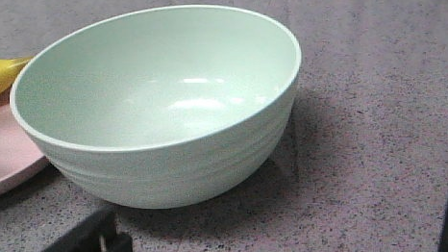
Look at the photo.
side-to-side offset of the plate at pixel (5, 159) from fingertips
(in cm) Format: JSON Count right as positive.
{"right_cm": -23.1}
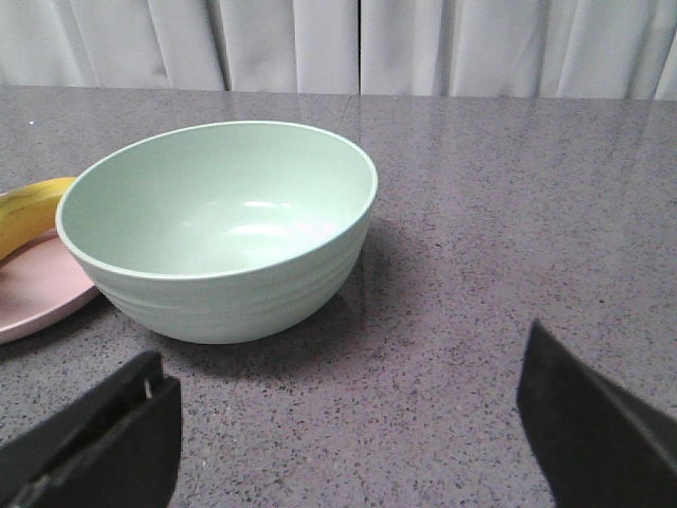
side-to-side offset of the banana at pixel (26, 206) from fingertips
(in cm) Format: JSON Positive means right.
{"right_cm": -26.7}
